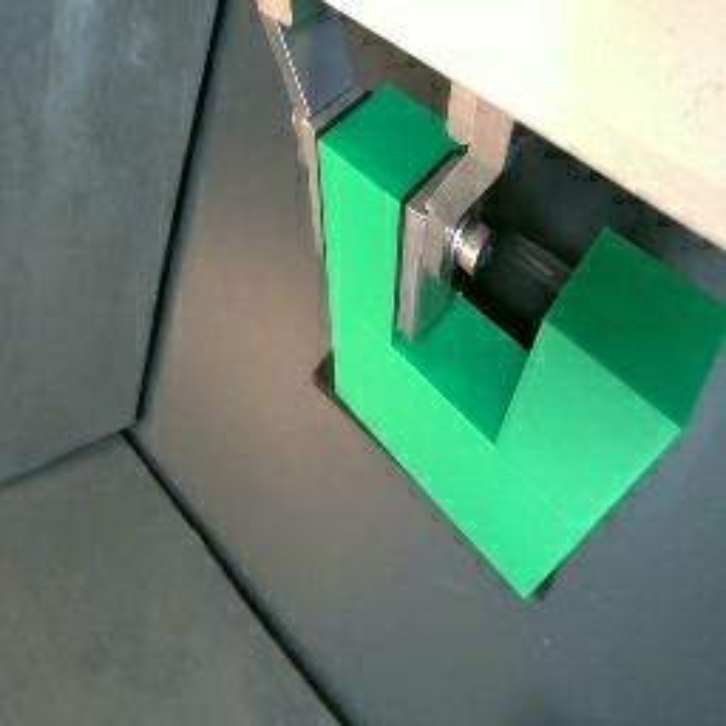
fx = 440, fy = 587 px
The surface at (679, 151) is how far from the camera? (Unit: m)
0.059 metres from the camera.
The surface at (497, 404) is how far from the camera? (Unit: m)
0.132 metres from the camera.
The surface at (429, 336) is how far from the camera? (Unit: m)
0.145 metres from the camera.
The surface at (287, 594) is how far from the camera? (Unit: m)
0.286 metres from the camera.
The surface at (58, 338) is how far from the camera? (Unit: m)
0.306 metres from the camera.
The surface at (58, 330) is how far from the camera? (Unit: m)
0.304 metres from the camera.
